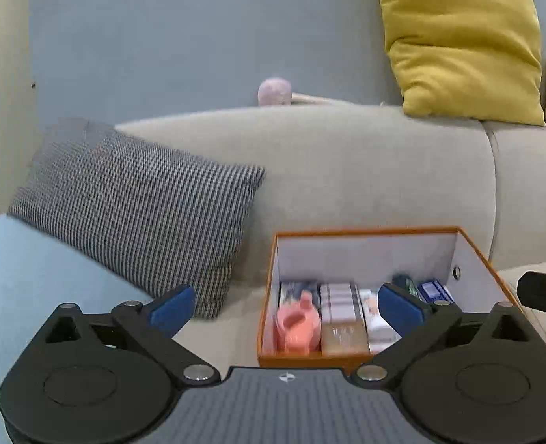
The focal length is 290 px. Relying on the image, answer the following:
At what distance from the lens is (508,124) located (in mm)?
455

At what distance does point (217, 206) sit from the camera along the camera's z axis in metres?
0.41

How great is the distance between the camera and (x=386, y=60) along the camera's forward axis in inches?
20.74

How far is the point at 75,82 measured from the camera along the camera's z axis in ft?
1.97

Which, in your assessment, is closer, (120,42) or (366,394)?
(366,394)

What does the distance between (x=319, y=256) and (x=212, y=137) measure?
0.875 feet

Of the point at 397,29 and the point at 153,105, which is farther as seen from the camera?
the point at 153,105

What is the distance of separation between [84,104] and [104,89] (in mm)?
79

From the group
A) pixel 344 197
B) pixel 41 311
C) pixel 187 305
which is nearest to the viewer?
pixel 187 305

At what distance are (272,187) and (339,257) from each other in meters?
0.16

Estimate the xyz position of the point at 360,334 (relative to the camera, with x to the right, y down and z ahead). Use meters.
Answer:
(0.102, 0.134, 0.324)

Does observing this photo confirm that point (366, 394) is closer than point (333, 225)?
Yes

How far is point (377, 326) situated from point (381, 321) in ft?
0.04

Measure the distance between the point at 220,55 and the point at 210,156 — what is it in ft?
0.83

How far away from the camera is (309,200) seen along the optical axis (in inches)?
18.90

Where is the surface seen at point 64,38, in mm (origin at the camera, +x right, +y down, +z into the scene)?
(-577, -492, 538)

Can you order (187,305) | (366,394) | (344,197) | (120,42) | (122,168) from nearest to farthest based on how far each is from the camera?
(366,394)
(187,305)
(122,168)
(344,197)
(120,42)

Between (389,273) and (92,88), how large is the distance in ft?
2.59

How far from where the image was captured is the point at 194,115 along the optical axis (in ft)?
1.70

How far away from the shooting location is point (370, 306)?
0.41 m

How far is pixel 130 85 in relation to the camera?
598 mm

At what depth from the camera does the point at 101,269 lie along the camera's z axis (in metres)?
0.40

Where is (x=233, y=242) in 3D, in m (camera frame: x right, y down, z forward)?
(-0.057, 0.031, 0.434)
